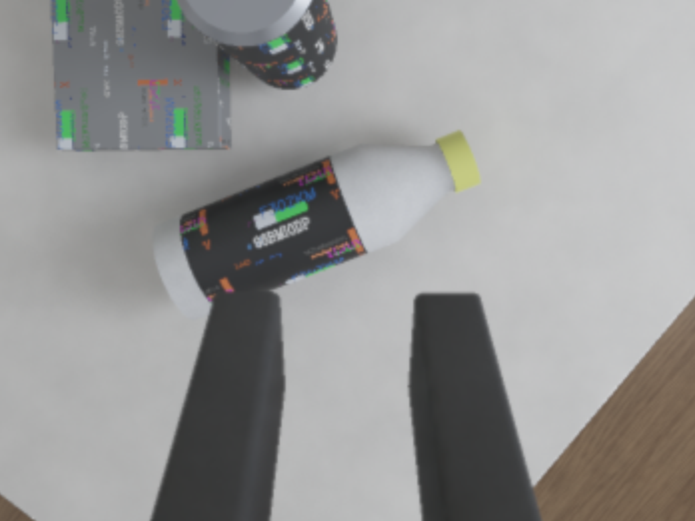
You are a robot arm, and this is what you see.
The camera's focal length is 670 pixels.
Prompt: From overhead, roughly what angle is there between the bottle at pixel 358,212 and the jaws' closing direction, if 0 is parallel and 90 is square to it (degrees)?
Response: 22

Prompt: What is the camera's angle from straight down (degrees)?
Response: 8

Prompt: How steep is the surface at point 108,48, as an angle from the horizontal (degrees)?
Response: 0

